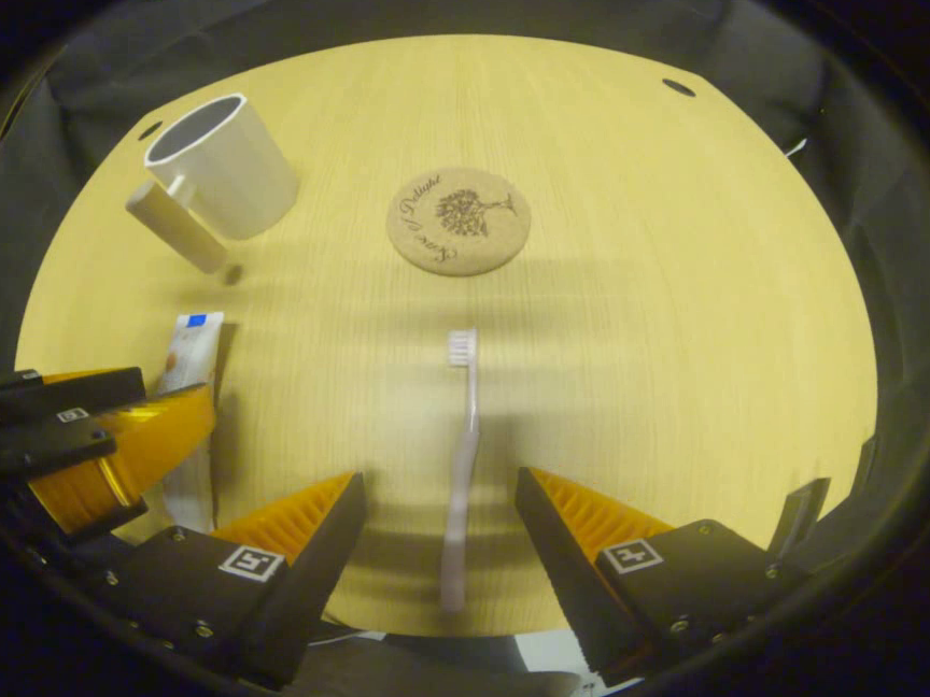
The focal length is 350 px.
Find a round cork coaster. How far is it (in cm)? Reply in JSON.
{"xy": [460, 211], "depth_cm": 20.4}
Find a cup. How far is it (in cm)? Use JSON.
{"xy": [215, 160], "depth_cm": 13.5}
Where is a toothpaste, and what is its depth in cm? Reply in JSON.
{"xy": [192, 361], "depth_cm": 15.1}
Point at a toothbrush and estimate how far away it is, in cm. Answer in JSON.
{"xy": [460, 338], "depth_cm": 17.8}
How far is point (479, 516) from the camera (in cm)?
14.8
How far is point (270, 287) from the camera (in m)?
0.196
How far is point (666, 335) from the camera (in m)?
0.172
